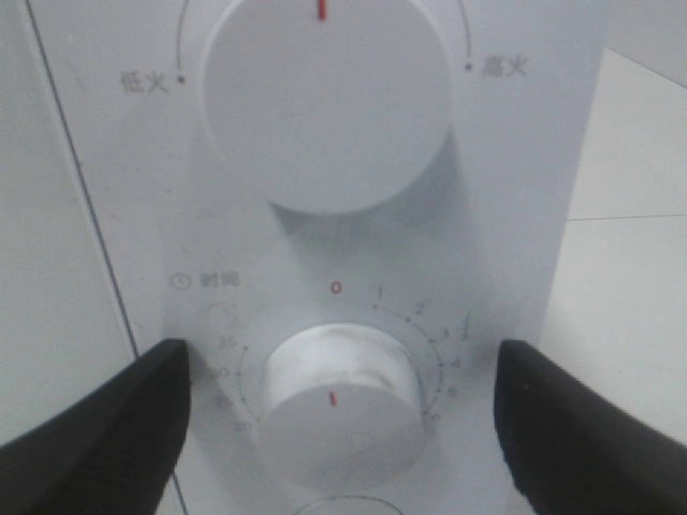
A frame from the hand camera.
the timer knob at pixel (342, 399) less than 2.6 centimetres from the end effector fingertips
Answer: Yes
